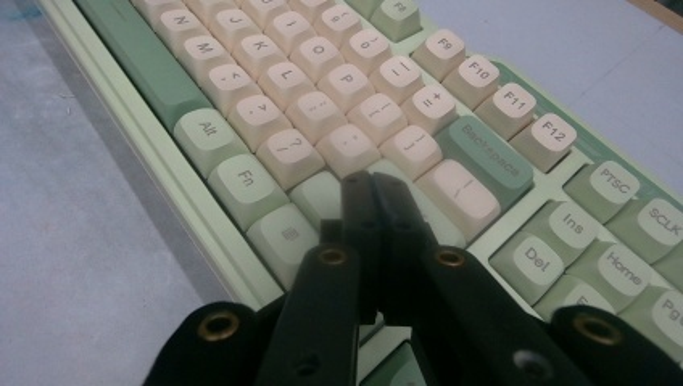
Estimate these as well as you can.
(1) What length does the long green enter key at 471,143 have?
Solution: 0.035 metres
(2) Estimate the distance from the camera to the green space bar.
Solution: 0.123 metres
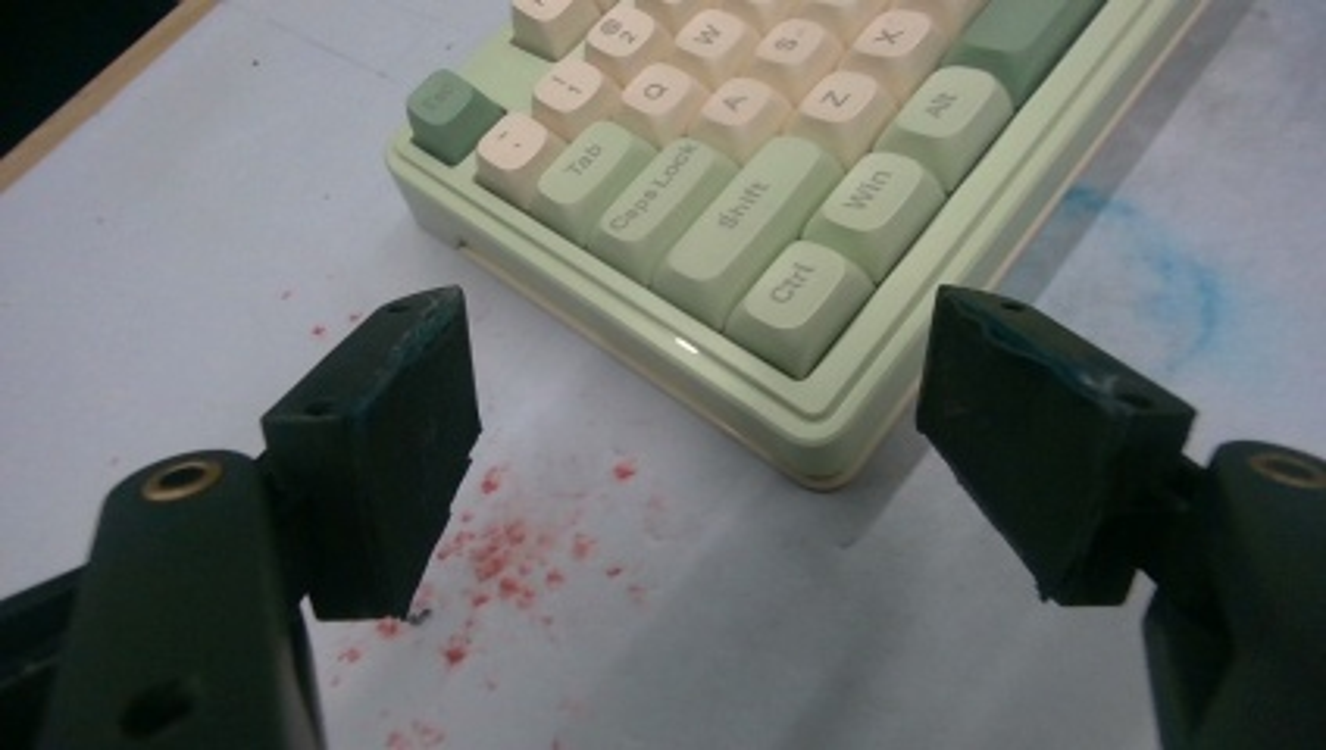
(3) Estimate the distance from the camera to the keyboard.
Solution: 0.138 metres
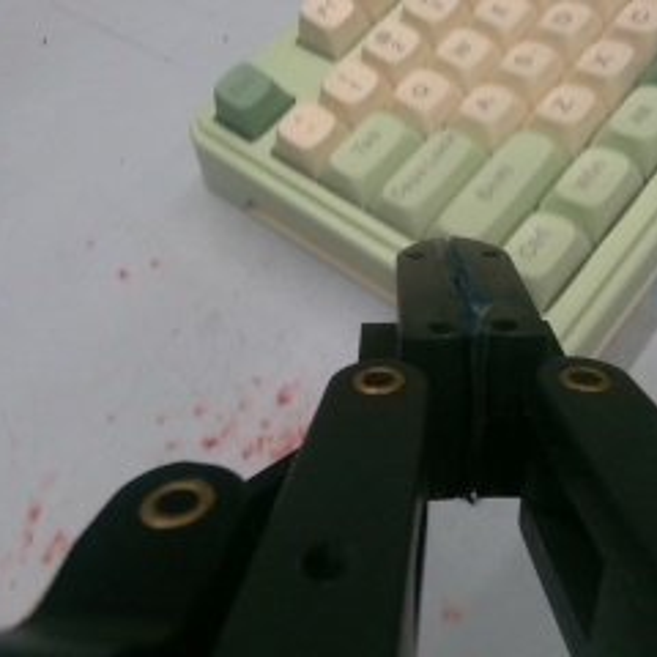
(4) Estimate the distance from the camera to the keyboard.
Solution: 0.158 metres
